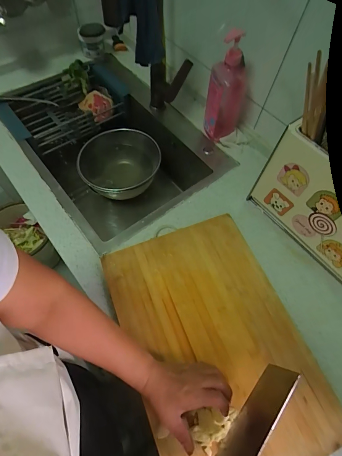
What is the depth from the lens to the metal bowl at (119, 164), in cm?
85.3
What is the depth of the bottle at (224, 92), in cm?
65.4
